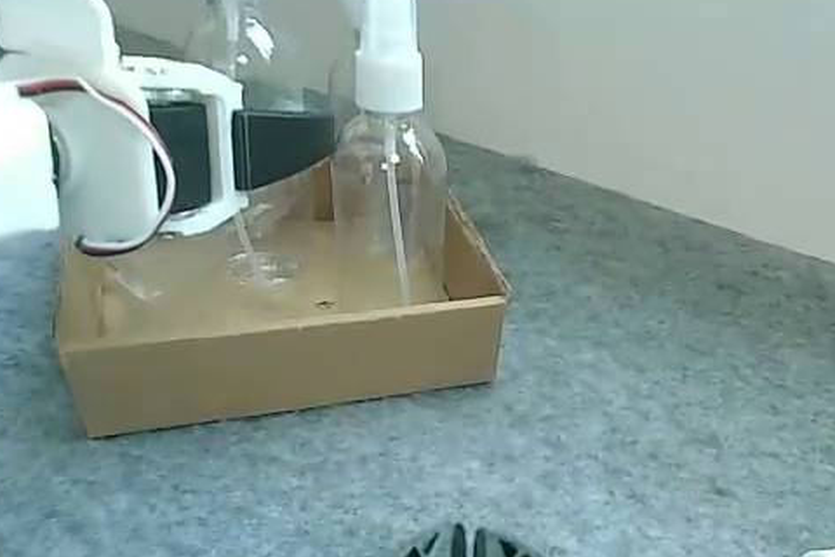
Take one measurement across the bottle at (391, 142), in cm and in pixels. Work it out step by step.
Actual span ≈ 3.5 cm
Opposite edges: (338, 142), (439, 142)
Apparent span = 439 − 338 = 101 px
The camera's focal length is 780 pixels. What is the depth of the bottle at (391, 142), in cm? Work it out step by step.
Distance from the camera = focal length × actual span / apparent span = 780 × 3.5 / 101 = 27.0 cm
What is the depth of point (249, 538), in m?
0.250
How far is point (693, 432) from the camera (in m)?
0.313
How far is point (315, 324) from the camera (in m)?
0.272
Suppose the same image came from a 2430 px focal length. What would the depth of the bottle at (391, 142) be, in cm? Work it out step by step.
Distance from the camera = focal length × actual span / apparent span = 2430 × 3.5 / 101 = 84.2 cm
